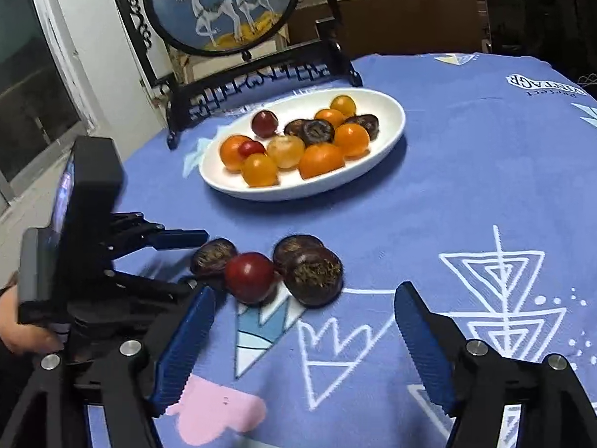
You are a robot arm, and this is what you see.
Teleop here, how wide is the dark brown wrinkled fruit at pixel [313, 278] so I can set the jaws in mm? 39 mm.
Width of the red fruit at pixel [250, 276] please. [mm] 37 mm.
Which is farther away in this picture, the white oval plate at pixel [299, 107] or the dark brown wrinkled fruit at pixel [313, 278]? The white oval plate.
What is the direct line distance between the dark brown wrinkled fruit at pixel [313, 278] and the red fruit at pixel [250, 276] in mm? 47 mm.
